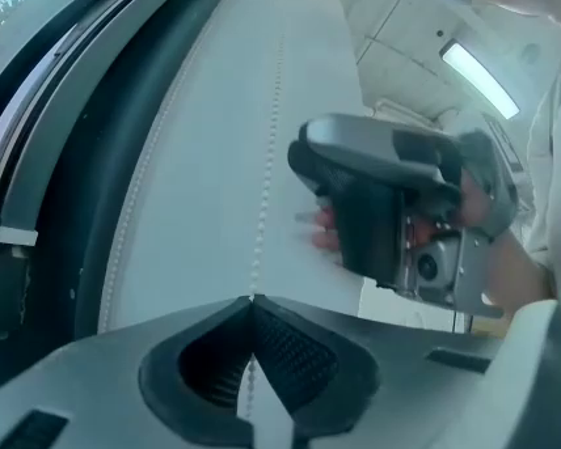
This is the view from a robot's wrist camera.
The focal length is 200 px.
Q: Distance, point [285, 227] to point [211, 221]? Answer in inches. Leave out the unit.
A: 2.4
Q: What is the distance between point [416, 216] and point [138, 88], measured point to point? Answer in inches. Leave out the unit.
A: 9.7
Q: How far does point [264, 139] lie from the point of view of this shot? Answer in inches. Leave out the unit.
A: 6.8
Q: Which has the larger depth value, point [416, 216] or point [285, 227]?
A: point [285, 227]
